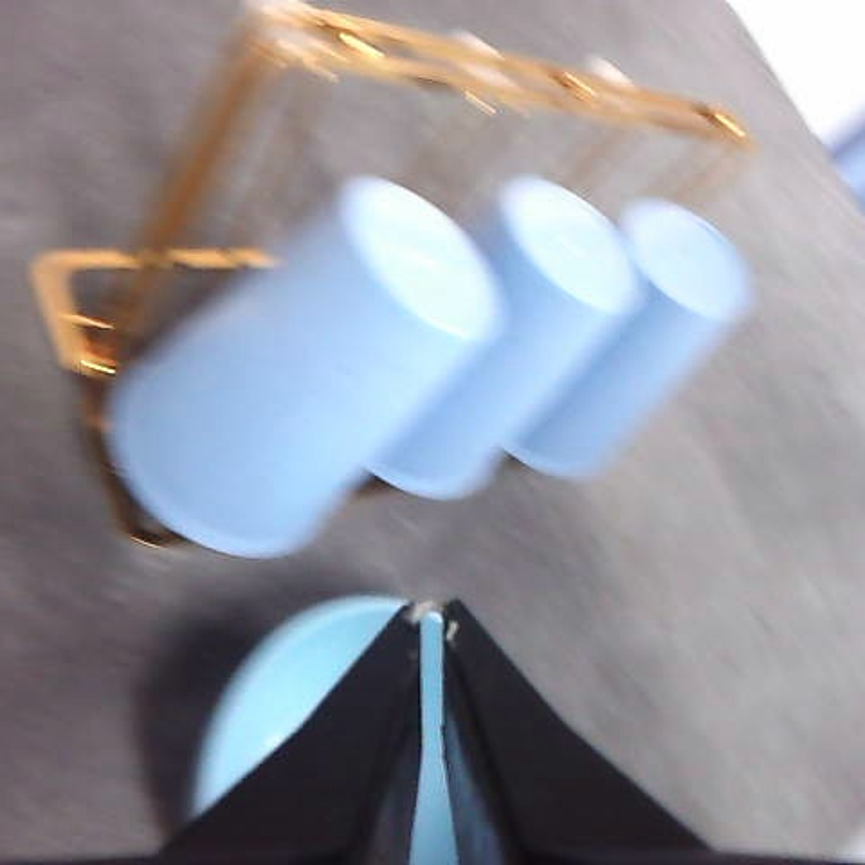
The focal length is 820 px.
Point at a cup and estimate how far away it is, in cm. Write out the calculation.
Pixel: (247, 422)
Endpoints: (155, 516), (451, 220)
Span in the image = √((451 - 155)² + (516 - 220)²) = 419 px
Real span ≈ 12.9 cm
Depth = focal length · real span / span in the image = 820 · 12.9 / 419 = 25.2 cm
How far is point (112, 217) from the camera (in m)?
0.36
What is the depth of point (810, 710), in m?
0.47
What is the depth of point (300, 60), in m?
0.20
